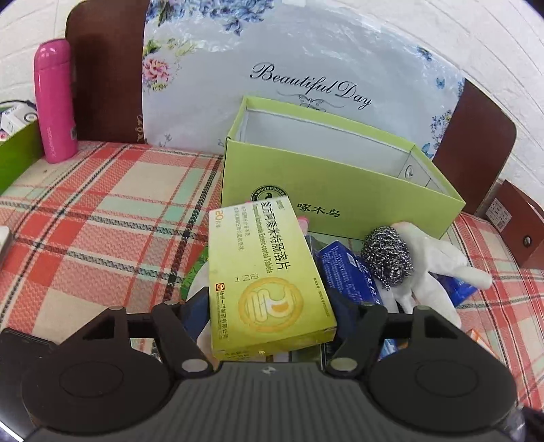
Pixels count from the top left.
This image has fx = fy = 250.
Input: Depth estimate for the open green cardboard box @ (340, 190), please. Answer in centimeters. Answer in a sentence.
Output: From the lens, the open green cardboard box @ (340, 190) is about 23.1 centimeters away.
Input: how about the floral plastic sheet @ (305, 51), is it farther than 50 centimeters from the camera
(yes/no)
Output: No
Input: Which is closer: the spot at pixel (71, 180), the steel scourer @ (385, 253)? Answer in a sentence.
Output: The spot at pixel (71, 180) and the steel scourer @ (385, 253) differ in depth, and the closer of them is the steel scourer @ (385, 253).
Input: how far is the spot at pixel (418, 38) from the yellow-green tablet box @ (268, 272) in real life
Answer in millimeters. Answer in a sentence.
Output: Between the yellow-green tablet box @ (268, 272) and the spot at pixel (418, 38), the distance is 402 millimeters.
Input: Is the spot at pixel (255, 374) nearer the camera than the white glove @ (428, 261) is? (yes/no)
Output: Yes
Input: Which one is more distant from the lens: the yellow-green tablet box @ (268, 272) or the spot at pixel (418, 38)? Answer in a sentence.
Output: Comparing the spot at pixel (418, 38) and the yellow-green tablet box @ (268, 272), the more distant object is the spot at pixel (418, 38).
